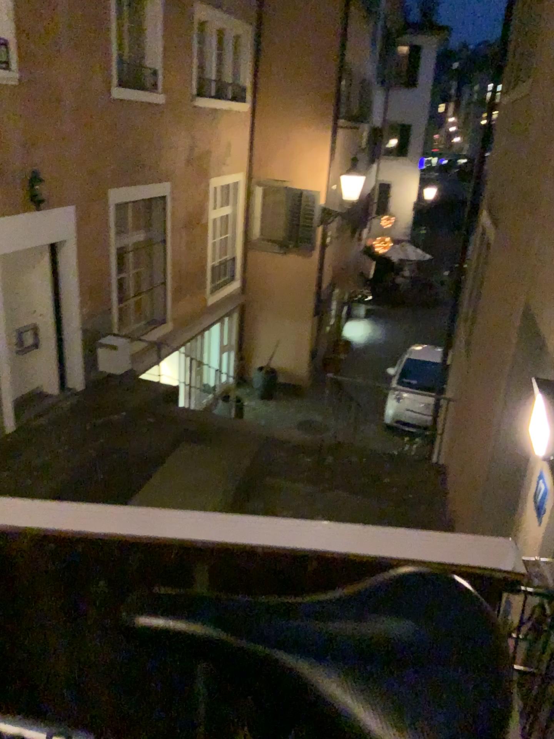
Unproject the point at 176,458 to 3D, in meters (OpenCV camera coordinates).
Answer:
(-0.81, 0.79, 4.95)

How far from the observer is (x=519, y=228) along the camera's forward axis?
12.1 ft

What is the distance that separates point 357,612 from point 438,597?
6 centimetres

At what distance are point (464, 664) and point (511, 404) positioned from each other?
3.50 meters

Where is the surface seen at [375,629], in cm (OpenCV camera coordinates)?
(7, 18, 42)

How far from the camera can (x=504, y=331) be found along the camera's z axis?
12.1 feet

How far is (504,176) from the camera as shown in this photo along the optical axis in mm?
4195

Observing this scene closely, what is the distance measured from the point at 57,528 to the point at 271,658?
1.25 ft

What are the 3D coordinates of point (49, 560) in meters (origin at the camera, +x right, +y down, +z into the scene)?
(-0.29, 0.25, 0.78)

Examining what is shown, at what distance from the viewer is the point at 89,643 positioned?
0.84m

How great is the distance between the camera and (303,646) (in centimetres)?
41

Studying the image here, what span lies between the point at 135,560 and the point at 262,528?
152mm

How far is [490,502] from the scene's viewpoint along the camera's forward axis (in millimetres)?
3918

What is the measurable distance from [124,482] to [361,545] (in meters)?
4.10

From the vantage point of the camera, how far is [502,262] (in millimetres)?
3998

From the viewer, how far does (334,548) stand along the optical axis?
70cm

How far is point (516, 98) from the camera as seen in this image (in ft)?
13.8
